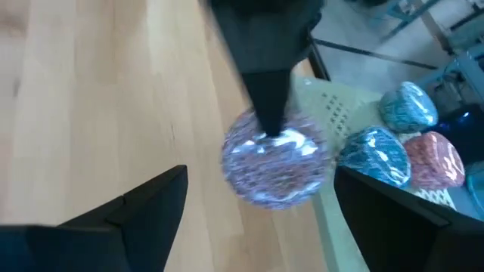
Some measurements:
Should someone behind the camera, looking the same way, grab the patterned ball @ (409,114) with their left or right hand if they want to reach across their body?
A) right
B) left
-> B
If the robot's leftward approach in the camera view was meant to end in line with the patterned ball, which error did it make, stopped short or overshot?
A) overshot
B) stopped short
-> A
